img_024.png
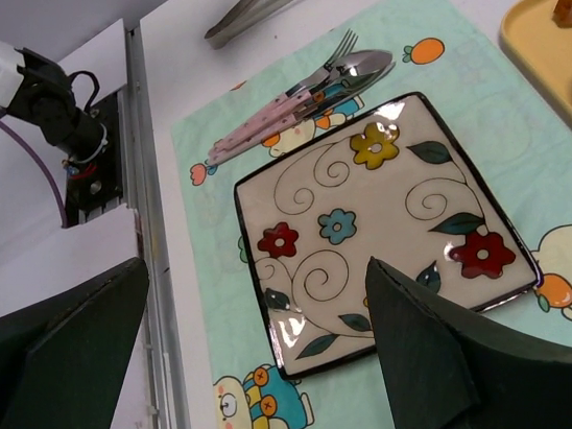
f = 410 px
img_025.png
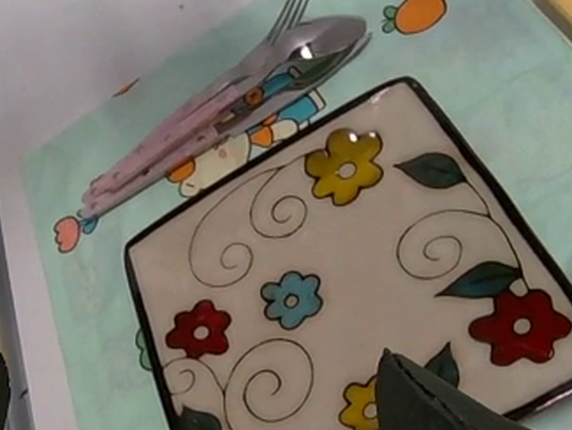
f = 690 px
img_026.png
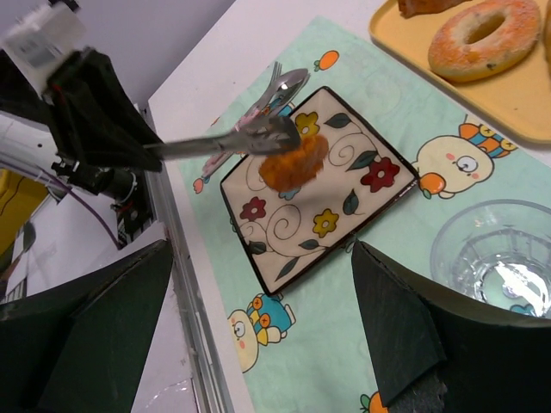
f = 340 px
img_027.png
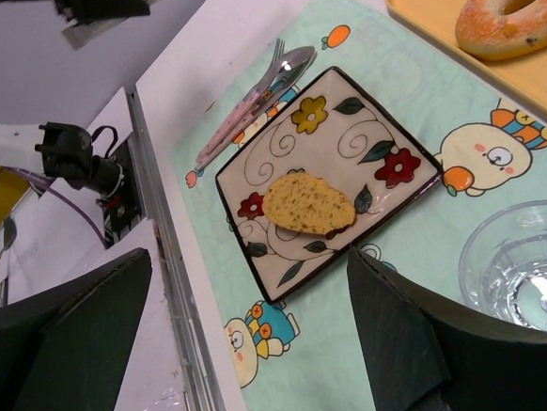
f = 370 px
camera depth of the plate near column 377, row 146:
0.373 m
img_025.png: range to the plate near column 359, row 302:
0.373 m
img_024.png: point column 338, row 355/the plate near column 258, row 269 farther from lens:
The plate near column 258, row 269
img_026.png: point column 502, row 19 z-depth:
0.325 m
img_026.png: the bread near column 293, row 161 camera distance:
0.333 m
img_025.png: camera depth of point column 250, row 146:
0.469 m
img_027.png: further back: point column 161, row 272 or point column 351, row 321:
Point column 161, row 272
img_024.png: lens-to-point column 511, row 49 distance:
0.383 m
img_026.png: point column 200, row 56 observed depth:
0.763 m
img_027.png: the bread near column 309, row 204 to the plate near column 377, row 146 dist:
0.089 m
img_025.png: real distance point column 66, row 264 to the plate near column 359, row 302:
0.227 m
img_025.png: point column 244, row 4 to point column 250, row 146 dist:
0.140 m
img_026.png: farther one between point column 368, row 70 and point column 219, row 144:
Point column 368, row 70
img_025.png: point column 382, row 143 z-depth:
0.418 m
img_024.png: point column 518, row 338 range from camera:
0.081 m
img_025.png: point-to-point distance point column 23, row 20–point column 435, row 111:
0.455 m
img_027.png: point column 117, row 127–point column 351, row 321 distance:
0.676 m
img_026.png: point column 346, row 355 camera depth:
0.323 m
